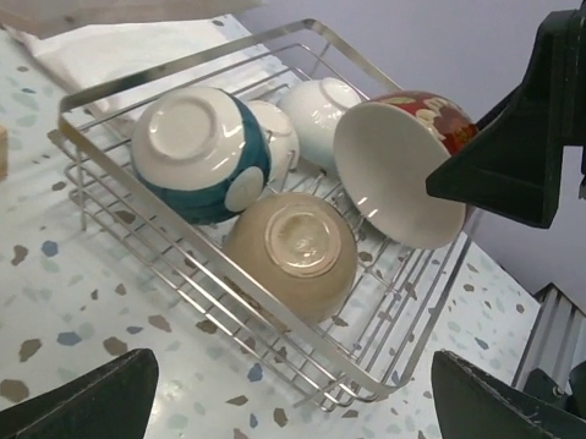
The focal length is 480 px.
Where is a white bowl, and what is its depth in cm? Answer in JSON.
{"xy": [316, 104], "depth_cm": 53.8}
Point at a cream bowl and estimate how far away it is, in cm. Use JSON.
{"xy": [198, 147], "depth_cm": 35.7}
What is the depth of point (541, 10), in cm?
57.4
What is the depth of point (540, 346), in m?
0.624
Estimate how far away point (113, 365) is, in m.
0.127
